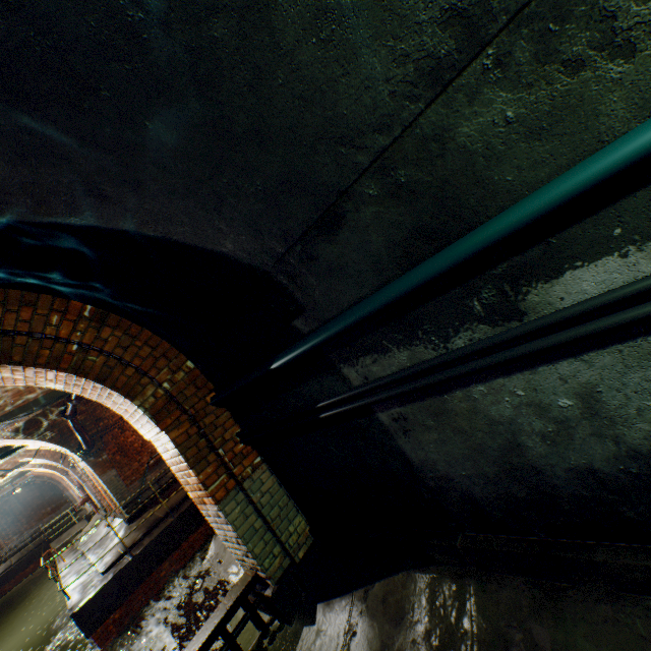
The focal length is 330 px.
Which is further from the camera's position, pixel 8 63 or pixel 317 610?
pixel 317 610

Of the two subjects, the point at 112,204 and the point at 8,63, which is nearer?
the point at 8,63

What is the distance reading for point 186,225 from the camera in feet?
7.56

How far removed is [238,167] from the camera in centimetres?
188

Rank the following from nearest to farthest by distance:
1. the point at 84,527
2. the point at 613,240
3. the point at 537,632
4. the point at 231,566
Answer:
the point at 613,240 → the point at 537,632 → the point at 231,566 → the point at 84,527

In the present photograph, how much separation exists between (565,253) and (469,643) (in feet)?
8.64

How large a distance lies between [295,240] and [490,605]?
9.31 ft

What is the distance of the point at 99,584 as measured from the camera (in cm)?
843

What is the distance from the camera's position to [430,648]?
239 centimetres

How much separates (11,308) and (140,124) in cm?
241

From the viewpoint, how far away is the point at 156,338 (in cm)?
363

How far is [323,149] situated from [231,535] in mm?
4024

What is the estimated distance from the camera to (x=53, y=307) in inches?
124

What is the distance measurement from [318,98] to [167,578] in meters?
11.9

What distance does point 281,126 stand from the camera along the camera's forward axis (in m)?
1.65

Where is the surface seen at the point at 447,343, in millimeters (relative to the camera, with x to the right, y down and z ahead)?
(720, 105, 1928)

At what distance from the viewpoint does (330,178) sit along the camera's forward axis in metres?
1.76

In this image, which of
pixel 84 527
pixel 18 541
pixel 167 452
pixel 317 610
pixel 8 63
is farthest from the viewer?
pixel 18 541

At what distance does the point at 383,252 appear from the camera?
1867mm

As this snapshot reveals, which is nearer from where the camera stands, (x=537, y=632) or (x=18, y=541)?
(x=537, y=632)

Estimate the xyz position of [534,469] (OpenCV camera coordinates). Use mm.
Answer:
(1262, 869, 1966)

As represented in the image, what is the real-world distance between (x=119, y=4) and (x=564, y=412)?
2.79m

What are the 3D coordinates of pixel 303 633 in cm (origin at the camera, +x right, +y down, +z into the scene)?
(-22, 311, 329)
